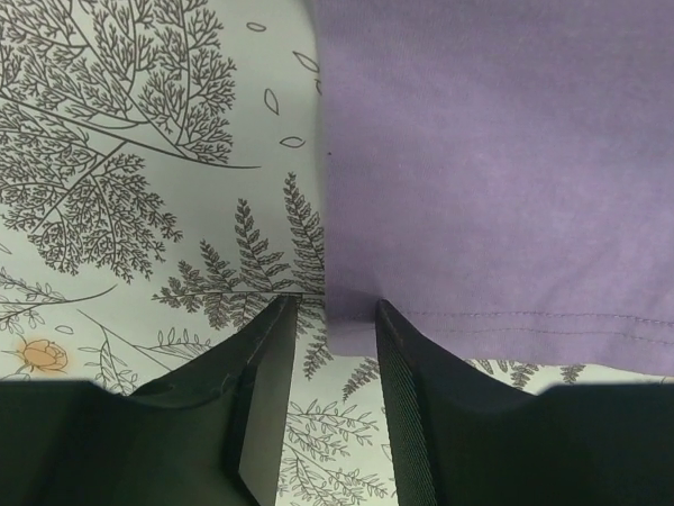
> Please report the distance between the lens and the spot at (378, 278). No need to be exact.
145 mm
> distance the spot at (408, 316) and the spot at (143, 148)
No need to be exact.
99 mm
> If you measured straight from the spot at (489, 398) to the spot at (188, 309) with a ruler, what would you get? No need to be exact.
119 mm
> Check whether the distance from the camera to the spot at (580, 195) is below 70 mm. Yes or no?
No
> Measure the spot at (116, 78) to the spot at (378, 278), straight line. No need to be exact.
96 mm
> What's the camera's distance to the spot at (188, 309)? No need to be exact.
159 mm
